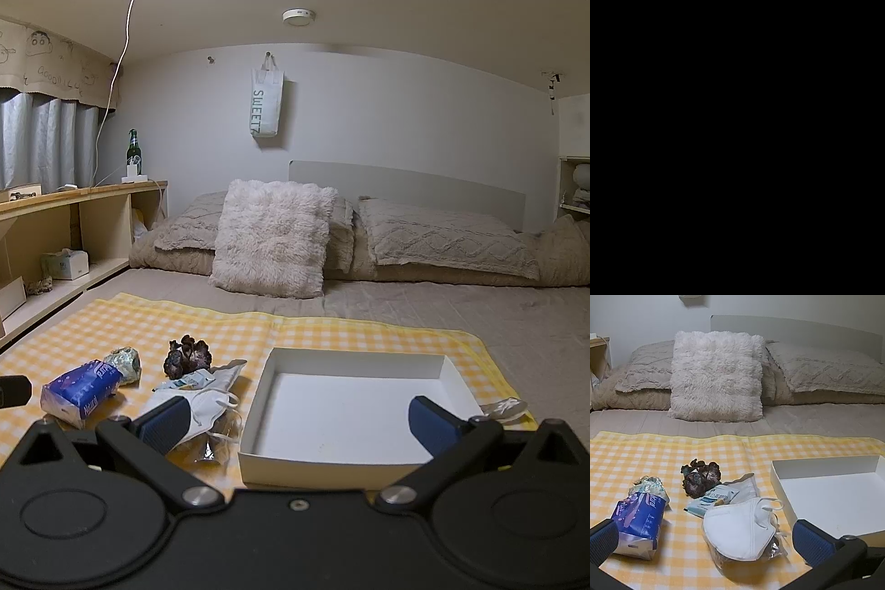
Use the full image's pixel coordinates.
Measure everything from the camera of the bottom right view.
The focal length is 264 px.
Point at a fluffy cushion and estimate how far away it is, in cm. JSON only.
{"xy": [717, 375], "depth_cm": 93.5}
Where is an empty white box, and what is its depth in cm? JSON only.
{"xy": [847, 497], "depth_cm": 51.8}
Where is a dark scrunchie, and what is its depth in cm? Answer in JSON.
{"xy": [699, 473], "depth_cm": 56.6}
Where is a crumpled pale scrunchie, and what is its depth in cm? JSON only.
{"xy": [649, 485], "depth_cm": 50.5}
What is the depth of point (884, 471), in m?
0.567
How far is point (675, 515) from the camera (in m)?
0.497
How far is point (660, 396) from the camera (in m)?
1.059
